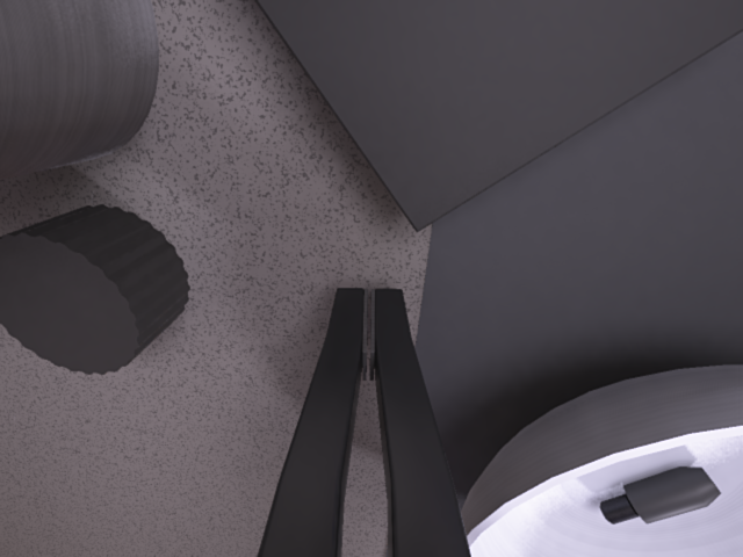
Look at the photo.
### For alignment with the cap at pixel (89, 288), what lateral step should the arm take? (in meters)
left by 0.092 meters

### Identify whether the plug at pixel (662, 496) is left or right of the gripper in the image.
right

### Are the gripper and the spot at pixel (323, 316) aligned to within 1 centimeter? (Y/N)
N

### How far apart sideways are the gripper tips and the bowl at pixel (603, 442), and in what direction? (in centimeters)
right by 5.9 centimeters

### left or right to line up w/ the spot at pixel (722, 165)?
right

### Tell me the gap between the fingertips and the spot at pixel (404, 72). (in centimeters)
7.5 centimeters

